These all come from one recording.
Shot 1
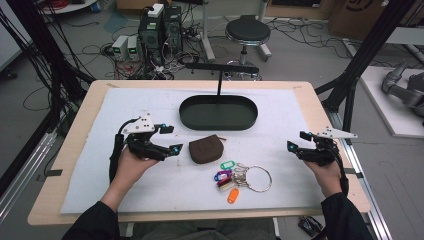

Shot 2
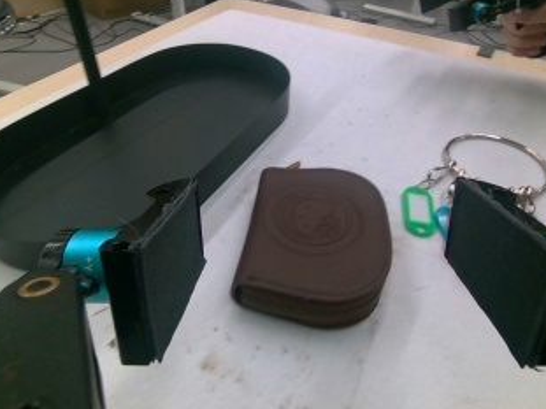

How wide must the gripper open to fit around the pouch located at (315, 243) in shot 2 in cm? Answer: 8cm
